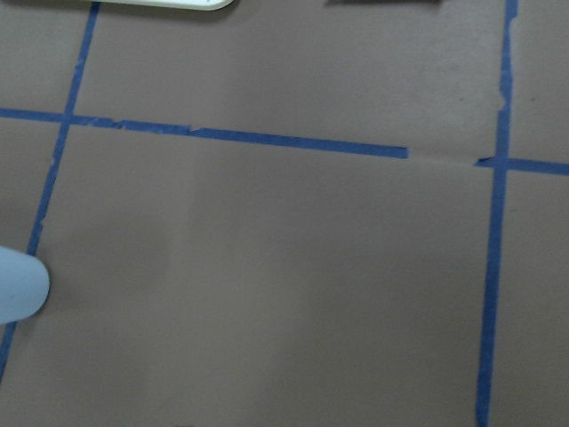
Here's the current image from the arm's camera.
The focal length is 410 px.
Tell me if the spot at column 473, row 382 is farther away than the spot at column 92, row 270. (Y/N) N
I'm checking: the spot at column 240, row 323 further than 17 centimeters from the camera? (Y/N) Y
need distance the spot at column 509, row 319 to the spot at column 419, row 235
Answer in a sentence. A straight line from the spot at column 509, row 319 to the spot at column 419, row 235 would be 8.9 centimeters long.
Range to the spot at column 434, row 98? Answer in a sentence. From the viewpoint of this photo, the spot at column 434, row 98 is 34.8 centimeters away.
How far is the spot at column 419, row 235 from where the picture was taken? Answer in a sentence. From where the picture was taken, the spot at column 419, row 235 is about 32.8 centimeters away.
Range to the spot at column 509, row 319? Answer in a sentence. In this image, the depth of the spot at column 509, row 319 is roughly 30.5 centimeters.
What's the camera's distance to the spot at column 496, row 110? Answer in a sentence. The distance from the camera to the spot at column 496, row 110 comes out to 33.7 centimeters.
